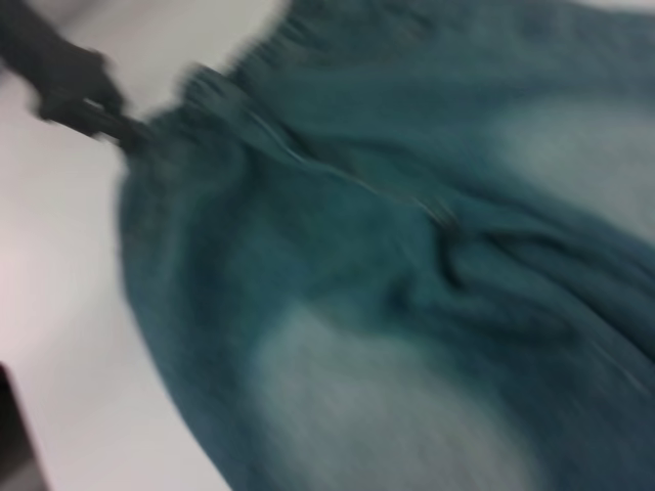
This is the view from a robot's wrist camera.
<question>Let me know the depth of the spot at (254,466). Give it in meters. Digits only.</question>
<answer>0.303</answer>
<question>What's the camera's distance to the spot at (304,438), in meters? Digits only.</question>
<answer>0.301</answer>
<question>Distance of the spot at (254,466) relative to the spot at (304,438), in meters? Digits only.</question>
<answer>0.028</answer>
<question>How far is the spot at (219,388) from me, looking through this camera, in meters? Digits only.</question>
<answer>0.331</answer>
<question>Say how far the spot at (407,340) is from the spot at (12,291). Give it in meters. Digits only.</question>
<answer>0.328</answer>
<question>please estimate depth for the spot at (407,340)
Give it in meters. Digits only.</question>
<answer>0.305</answer>
<question>How far from the camera would you say the spot at (295,59) is, in meters? Digits only.</question>
<answer>0.470</answer>
<question>What depth would a depth sensor at the camera report for the spot at (333,234), in meters? Digits only.</question>
<answer>0.368</answer>
